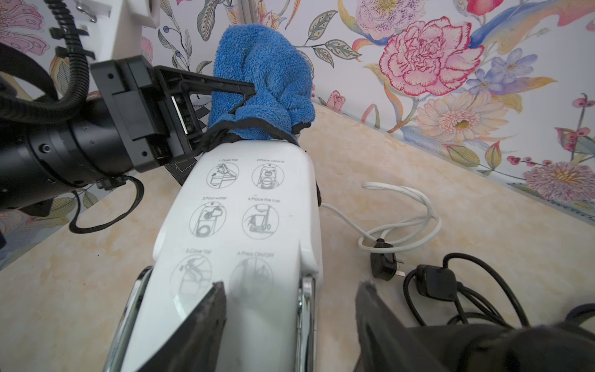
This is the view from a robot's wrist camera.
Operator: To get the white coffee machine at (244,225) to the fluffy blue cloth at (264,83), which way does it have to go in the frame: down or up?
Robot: Up.
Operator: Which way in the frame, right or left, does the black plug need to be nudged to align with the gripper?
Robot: Left.
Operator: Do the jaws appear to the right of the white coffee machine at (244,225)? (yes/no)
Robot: Yes.
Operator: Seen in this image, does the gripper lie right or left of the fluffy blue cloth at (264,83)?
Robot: Right.
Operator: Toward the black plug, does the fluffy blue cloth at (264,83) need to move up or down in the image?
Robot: Down.
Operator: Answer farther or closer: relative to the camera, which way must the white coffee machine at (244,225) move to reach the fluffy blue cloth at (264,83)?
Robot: Farther.
